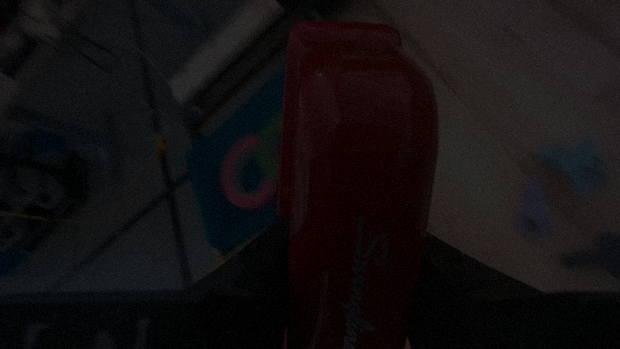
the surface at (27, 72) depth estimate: 155.8cm
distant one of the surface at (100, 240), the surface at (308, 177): the surface at (100, 240)
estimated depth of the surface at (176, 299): 3.5cm
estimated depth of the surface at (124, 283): 200.7cm
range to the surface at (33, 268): 266.5cm
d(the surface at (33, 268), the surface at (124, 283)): 135.7cm
